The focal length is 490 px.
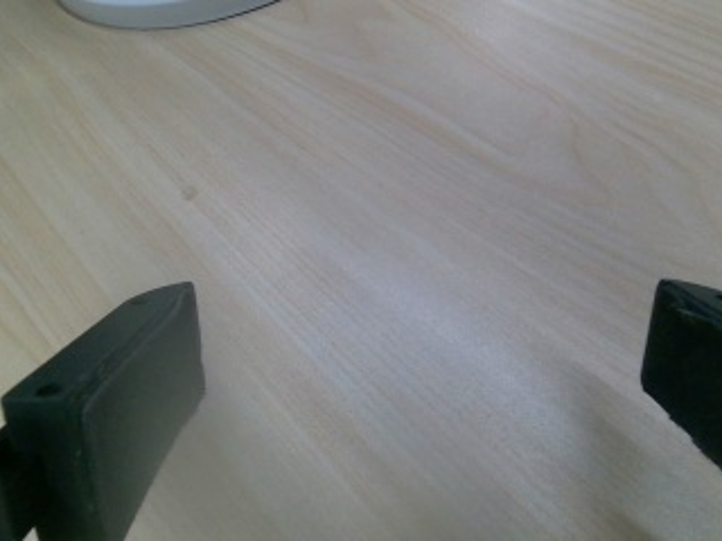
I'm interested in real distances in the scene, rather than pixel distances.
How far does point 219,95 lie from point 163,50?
0.153 ft

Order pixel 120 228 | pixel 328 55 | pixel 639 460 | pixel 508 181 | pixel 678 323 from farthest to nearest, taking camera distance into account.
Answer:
pixel 328 55, pixel 120 228, pixel 508 181, pixel 639 460, pixel 678 323

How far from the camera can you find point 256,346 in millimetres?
142

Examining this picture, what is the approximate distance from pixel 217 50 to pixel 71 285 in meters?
0.114

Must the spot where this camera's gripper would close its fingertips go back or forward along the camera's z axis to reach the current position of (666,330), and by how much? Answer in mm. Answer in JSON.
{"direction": "back", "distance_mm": 30}

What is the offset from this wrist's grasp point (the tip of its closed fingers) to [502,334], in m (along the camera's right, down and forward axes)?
(0.025, 0.011, 0.018)

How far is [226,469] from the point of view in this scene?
0.127 metres

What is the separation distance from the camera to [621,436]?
0.370 feet

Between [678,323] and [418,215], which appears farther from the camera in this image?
[418,215]

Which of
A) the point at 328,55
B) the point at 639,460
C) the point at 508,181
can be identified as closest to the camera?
the point at 639,460

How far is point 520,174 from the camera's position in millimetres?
152

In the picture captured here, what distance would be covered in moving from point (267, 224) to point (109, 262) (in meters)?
0.055

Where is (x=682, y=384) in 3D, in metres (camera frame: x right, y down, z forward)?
(0.053, 0.019, 0.079)

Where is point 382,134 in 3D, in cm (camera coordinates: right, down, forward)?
(0.8, -4.8, 17.1)

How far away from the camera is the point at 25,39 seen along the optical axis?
0.243 meters

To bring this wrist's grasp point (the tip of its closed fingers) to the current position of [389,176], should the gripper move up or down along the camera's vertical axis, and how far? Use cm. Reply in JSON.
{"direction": "up", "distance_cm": 3.7}

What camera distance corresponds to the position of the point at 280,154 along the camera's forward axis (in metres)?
0.175

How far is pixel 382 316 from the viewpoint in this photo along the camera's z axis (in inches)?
5.45

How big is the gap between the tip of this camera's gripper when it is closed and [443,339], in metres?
0.025

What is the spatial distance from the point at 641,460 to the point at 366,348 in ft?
0.234

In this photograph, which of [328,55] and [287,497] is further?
[328,55]

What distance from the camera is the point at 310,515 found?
0.387 ft

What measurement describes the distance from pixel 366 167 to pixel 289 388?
3.01 inches

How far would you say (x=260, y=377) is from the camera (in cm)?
13.7

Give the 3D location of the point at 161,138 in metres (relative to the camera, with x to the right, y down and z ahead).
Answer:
(-0.077, -0.051, 0.191)

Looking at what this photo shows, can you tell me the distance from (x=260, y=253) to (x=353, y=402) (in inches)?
2.24

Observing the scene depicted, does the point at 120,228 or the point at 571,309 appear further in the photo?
the point at 120,228
